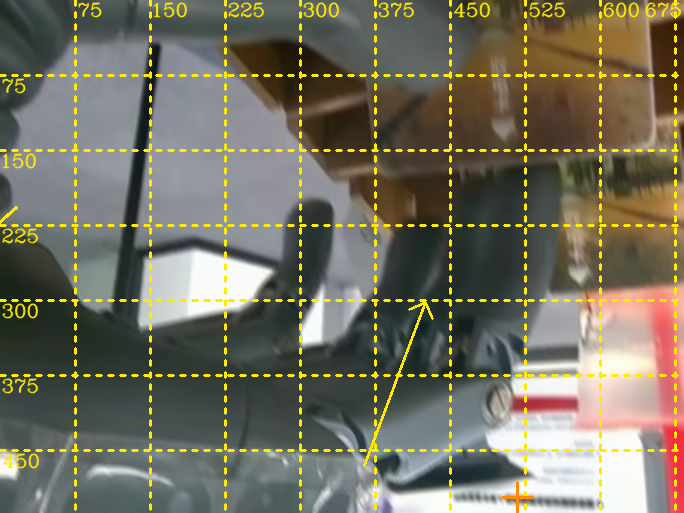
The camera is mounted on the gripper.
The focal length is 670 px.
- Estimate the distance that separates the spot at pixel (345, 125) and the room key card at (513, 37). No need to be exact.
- Just about 0.05 m.
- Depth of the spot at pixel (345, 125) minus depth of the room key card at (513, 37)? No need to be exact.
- Roughly 0.04 m farther from the camera.
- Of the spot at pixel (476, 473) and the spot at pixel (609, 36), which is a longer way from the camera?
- The spot at pixel (476, 473) lies farther out.
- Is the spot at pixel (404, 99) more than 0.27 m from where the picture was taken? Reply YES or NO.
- NO
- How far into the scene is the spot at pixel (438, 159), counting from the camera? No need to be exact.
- I'd say 0.13 m.
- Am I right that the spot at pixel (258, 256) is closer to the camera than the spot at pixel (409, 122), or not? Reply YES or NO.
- NO
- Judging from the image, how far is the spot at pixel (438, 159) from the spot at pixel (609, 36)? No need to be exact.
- approx 0.04 m
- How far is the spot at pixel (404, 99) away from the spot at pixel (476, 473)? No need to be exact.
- 1.22 m or so.
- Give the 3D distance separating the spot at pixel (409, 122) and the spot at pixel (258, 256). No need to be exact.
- Best guess: 3.19 m.
